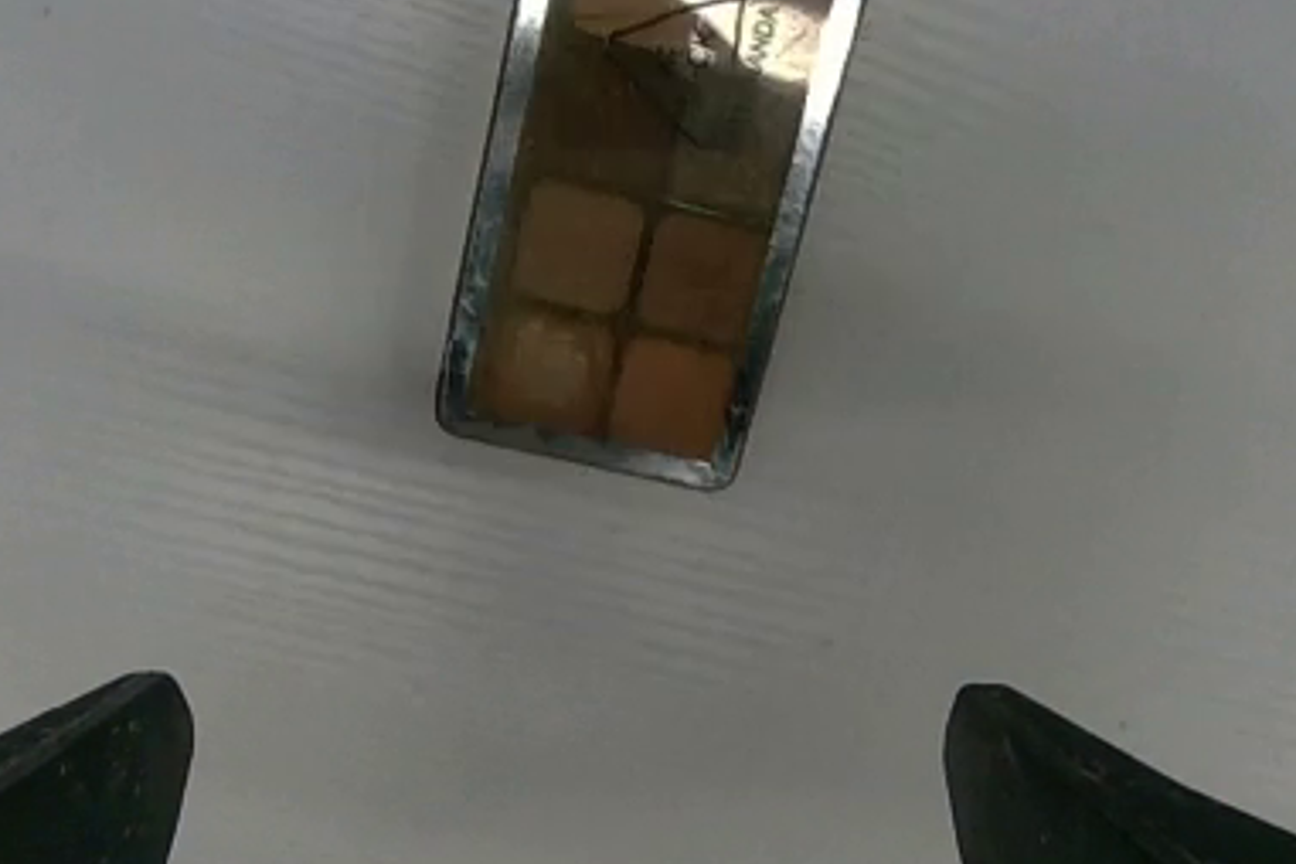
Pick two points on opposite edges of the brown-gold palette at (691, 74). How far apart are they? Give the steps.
Actual size ≈ 5.0 cm
Edge pixels: (512, 36), (831, 104)
Apparent size = √((831 − 512)² + (104 − 36)²) = 326 px
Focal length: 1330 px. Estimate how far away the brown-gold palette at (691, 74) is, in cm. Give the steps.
Depth = focal length × actual size / apparent size = 1330 × 5.0 / 326 = 20.4 cm
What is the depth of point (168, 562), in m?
0.23
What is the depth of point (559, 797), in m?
0.25
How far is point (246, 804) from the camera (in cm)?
24.9
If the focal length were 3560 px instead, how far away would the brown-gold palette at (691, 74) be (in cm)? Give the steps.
Depth = focal length × actual size / apparent size = 3560 × 5.0 / 326 = 54.6 cm
